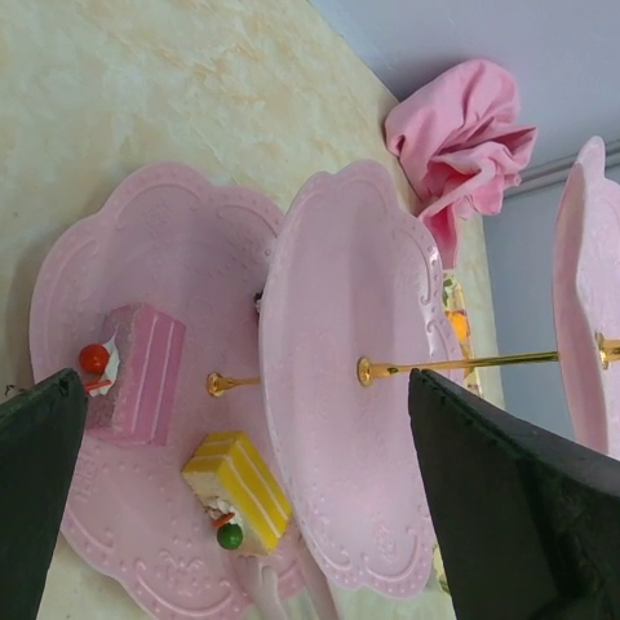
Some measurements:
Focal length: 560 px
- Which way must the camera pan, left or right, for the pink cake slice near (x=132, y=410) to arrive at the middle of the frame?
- Left
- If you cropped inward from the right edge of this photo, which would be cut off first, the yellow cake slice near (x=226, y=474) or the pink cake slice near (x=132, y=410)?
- The yellow cake slice
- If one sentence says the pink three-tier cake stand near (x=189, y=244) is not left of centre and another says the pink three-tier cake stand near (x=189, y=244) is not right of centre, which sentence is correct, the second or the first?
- The second
